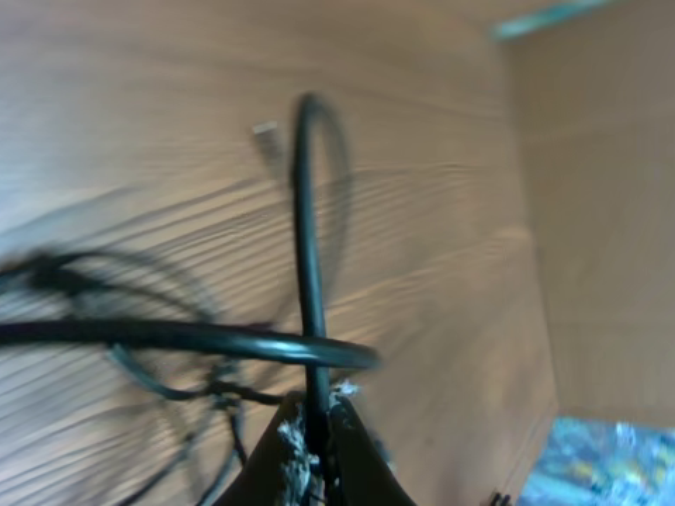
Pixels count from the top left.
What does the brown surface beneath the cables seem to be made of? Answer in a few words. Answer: Wood or a wood-look material
Pixel (130, 366) or pixel (476, 34): which one is nearer the camera? Answer: Pixel (130, 366).
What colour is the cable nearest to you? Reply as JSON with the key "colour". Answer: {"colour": "black"}
Now find how far the spot at pixel (633, 211) is from pixel (476, 34). Report lengths in m. Answer: About 0.44 m.
Depth check: is pixel (26, 467) in front of pixel (422, 284) from the camera's point of view? Answer: Yes.
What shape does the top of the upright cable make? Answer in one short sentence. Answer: It bends over in a narrow hook or loop.
Range to the spot at pixel (633, 211) in m? Answer: About 0.86 m.
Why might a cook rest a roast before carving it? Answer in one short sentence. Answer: Resting helps the meat keep its juices when it is cut.
